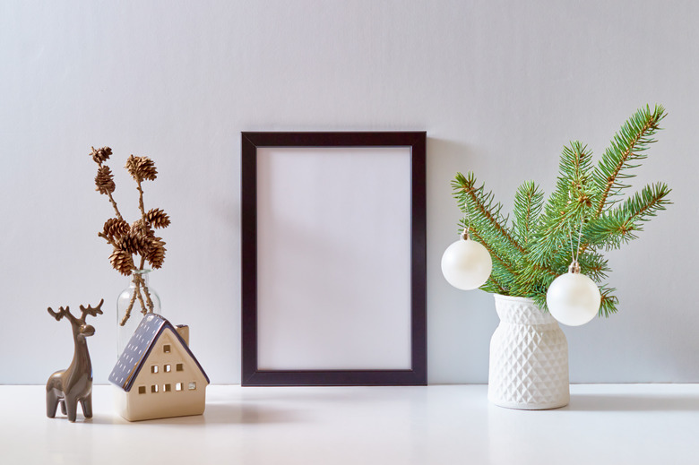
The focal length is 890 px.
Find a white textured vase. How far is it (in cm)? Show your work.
Location: (527, 357)
Endpoints: (517, 297), (536, 409)
Span in pixels = √((536 - 517)² + (409 - 297)²) = 114 px
True span ≈ 14.3 cm
Distance from the camera = focal length × true span / span in pixels = 890 × 14.3 / 114 = 111.6 cm
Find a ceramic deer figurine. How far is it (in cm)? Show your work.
Location: (76, 372)
Endpoints: (68, 418), (82, 305)
Span in pixels = √((82 - 68)² + (418 - 305)²) = 114 px
True span ≈ 13.8 cm
Distance from the camera = focal length × true span / span in pixels = 890 × 13.8 / 114 = 107.7 cm
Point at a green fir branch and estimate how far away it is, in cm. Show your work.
Location: (566, 215)
Endpoints: (482, 287), (663, 116)
Span in pixels = √((663 - 482)² + (287 - 116)²) = 249 px
True span ≈ 31.3 cm
Distance from the camera = focal length × true span / span in pixels = 890 × 31.3 / 249 = 111.9 cm
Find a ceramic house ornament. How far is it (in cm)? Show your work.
Location: (159, 374)
Endpoints: (155, 314), (160, 417)
Span in pixels = √((160 - 155)² + (417 - 314)²) = 103 px
True span ≈ 12.7 cm
Distance from the camera = focal length × true span / span in pixels = 890 × 12.7 / 103 = 109.7 cm
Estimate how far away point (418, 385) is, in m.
1.25
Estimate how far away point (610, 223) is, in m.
1.10
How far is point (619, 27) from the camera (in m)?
1.25
